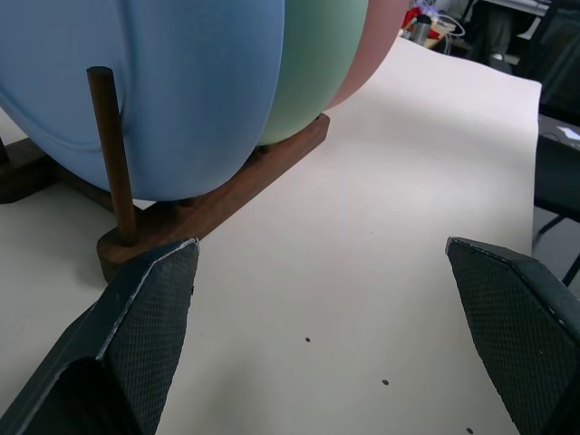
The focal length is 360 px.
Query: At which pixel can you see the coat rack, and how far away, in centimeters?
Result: This image doesn't seem to have a coat rack in it.
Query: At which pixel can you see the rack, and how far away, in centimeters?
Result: (x=217, y=204), 19.8 centimeters
